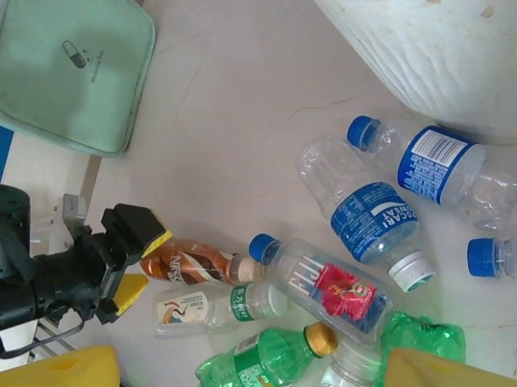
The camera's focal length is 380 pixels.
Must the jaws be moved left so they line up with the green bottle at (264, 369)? no
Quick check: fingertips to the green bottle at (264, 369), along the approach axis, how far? about 18.5 centimetres
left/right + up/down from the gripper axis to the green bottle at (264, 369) 1.3 centimetres to the right and 19.9 centimetres down
